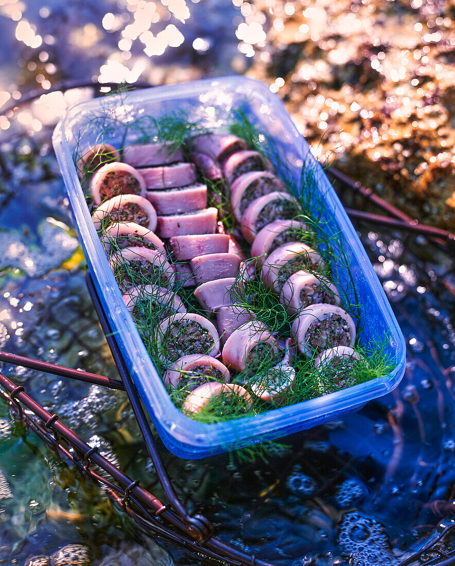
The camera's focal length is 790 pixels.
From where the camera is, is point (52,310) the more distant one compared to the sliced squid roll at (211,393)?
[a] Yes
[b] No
[a] Yes

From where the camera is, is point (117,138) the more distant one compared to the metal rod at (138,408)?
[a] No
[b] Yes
[b] Yes

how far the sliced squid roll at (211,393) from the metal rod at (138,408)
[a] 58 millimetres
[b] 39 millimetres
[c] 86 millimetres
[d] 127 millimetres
[a] 58 millimetres

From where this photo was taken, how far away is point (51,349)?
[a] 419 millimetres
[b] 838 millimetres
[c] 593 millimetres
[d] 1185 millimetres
[c] 593 millimetres

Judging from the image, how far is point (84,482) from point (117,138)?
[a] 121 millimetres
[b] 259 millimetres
[b] 259 millimetres

